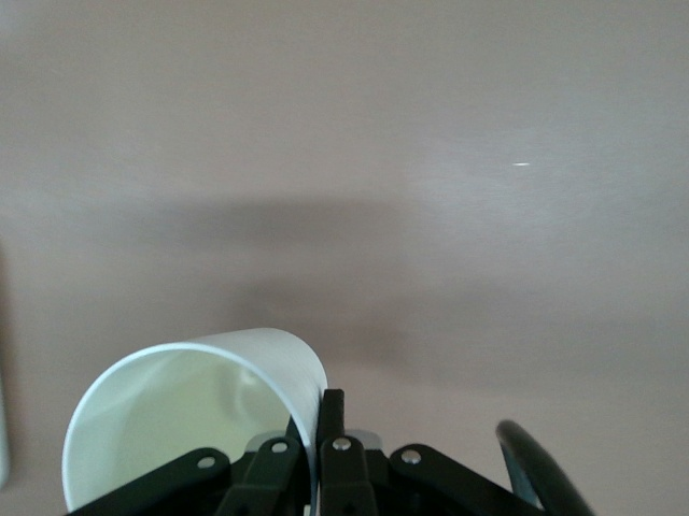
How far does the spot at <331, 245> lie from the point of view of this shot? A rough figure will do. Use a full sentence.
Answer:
From where the picture was taken, the spot at <331, 245> is about 28 cm away.
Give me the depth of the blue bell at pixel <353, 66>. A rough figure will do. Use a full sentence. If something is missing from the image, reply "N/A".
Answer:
N/A
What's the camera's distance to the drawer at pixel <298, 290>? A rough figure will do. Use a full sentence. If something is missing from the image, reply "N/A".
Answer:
N/A
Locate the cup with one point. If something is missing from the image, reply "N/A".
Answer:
<195, 425>
